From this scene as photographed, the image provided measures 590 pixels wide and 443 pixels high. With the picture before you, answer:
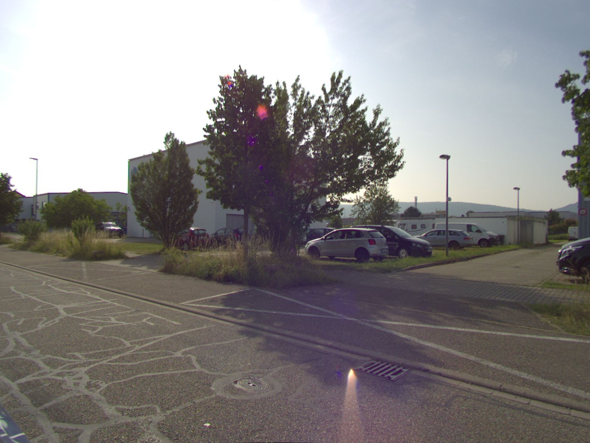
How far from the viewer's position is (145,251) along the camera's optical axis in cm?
2295

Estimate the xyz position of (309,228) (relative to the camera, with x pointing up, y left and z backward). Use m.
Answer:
(-0.26, -0.57, -14.61)

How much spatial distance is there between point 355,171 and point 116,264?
1100 centimetres

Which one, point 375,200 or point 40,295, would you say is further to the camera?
point 375,200

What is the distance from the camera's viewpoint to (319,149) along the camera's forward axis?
46.3 feet

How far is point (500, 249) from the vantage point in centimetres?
2737

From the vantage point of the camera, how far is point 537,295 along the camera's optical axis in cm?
824

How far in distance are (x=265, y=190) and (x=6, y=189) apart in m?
32.2

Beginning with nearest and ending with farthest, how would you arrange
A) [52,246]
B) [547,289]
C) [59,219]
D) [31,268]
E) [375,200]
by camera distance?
[547,289]
[31,268]
[52,246]
[59,219]
[375,200]

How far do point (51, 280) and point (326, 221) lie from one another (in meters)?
10.5

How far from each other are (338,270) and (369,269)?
1.07 metres

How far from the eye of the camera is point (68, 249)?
2034cm

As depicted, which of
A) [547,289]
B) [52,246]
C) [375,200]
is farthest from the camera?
[375,200]

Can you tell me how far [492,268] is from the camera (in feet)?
47.6

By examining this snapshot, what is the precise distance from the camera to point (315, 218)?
14062 mm

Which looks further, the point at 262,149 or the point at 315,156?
the point at 315,156

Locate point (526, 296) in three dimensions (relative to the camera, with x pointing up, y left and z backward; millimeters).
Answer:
(-1554, -4946, -8119)

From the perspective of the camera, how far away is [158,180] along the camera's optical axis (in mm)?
19600

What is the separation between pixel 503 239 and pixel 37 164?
4469cm

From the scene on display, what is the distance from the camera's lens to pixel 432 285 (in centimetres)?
970

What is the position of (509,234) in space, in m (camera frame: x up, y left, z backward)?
(-1.11, -18.39, -32.42)

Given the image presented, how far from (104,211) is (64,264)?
33580 millimetres

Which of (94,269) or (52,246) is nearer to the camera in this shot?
(94,269)
